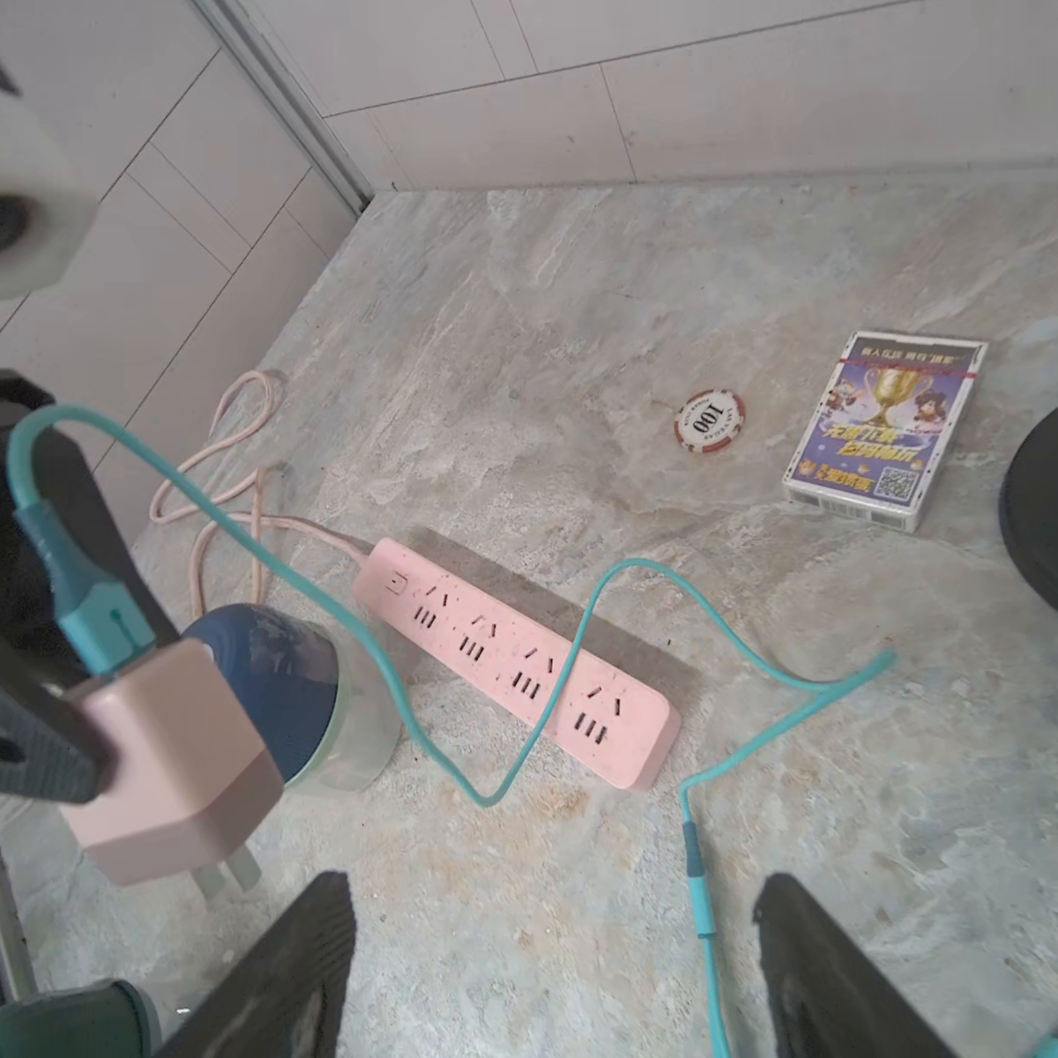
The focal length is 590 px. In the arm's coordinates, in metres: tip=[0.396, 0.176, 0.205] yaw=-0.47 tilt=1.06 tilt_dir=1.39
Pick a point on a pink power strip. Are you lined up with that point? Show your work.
Pink power strip: at (614, 725)
Going straight down, the gripper lands at: (765, 925)
Error right in the image: about -0.051 m
Error up in the image: about 0.075 m
Image right, in the arm's axes = (cos(yaw), sin(yaw)) = (cos(-0.47), sin(-0.47)) = (0.892, -0.453)
Image up, in the arm's axes = (-sin(yaw), cos(yaw)) = (0.453, 0.892)
Move = error right * image right + error up * image up = -0.051 * (0.892, -0.453) + 0.075 * (0.453, 0.892) = (-0.012, 0.090) m
Goal = tip + move = (0.396, 0.176) + (-0.012, 0.090) = (0.384, 0.266) m
Length of the move = sqrt((-0.012)^2 + 0.090^2) = 0.091 m
Lined up (within 0.02 m)? 0.091 >= 0.02, so no
